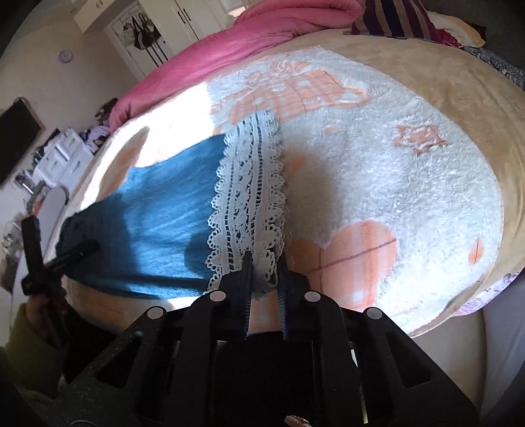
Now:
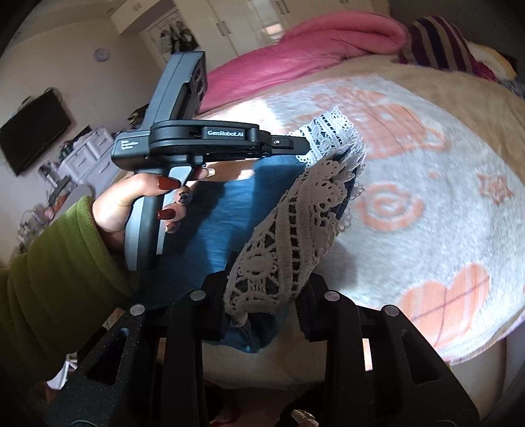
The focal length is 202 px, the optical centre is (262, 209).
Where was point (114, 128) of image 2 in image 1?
[81, 127]
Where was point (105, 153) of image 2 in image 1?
[75, 153]
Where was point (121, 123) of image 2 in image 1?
[88, 121]
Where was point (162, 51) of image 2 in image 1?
[125, 44]
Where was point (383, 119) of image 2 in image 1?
[298, 86]
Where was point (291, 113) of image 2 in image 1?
[221, 94]
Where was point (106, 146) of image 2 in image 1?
[74, 145]
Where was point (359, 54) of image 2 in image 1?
[313, 30]
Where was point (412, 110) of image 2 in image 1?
[335, 73]
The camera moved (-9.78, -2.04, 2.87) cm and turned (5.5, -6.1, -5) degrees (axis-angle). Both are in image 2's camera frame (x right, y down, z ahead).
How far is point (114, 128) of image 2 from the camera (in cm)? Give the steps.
In image 1: (81, 127)
Lens distortion: too large to triangulate
Depth: about 172.8 cm
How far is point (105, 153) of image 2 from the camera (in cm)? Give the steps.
In image 1: (75, 153)
Lens distortion: too large to triangulate
Depth: about 132.9 cm
